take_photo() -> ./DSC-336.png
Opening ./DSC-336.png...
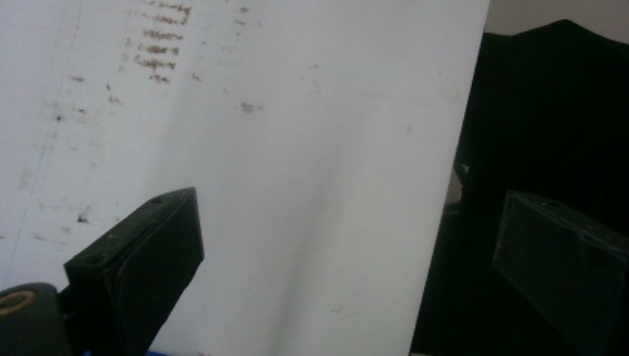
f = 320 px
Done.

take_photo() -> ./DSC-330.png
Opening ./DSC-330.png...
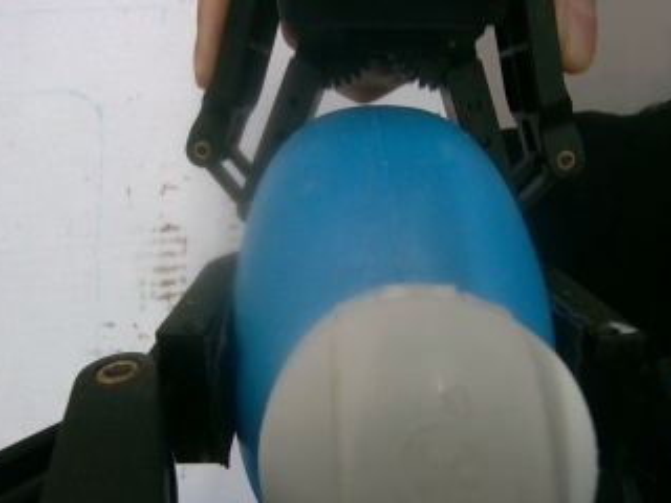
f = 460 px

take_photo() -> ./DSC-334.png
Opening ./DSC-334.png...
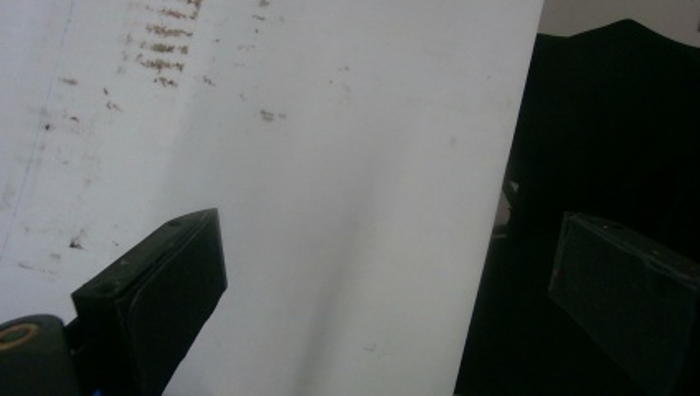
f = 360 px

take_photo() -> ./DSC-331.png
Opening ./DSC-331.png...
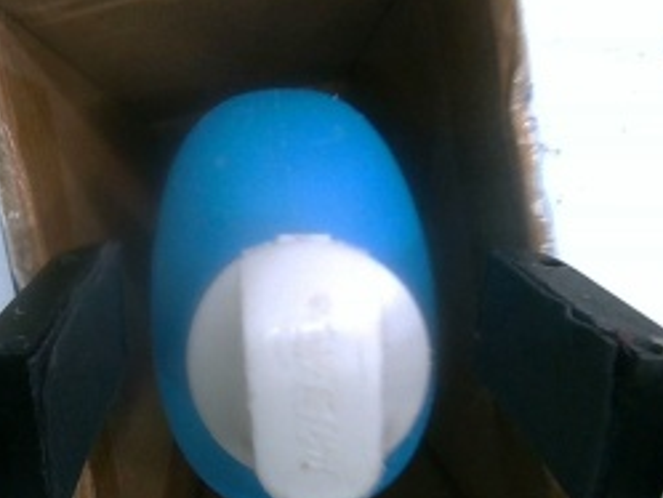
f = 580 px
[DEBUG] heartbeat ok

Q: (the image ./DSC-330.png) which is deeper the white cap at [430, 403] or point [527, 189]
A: Point [527, 189]
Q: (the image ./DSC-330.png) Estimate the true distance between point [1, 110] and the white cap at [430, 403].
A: 0.471 metres
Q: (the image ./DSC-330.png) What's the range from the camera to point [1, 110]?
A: 0.388 metres
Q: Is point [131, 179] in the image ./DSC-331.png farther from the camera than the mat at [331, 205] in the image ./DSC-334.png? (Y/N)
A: N
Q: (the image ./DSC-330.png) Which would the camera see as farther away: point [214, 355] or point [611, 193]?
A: Point [611, 193]
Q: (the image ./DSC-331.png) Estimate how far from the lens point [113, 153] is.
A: 0.166 metres
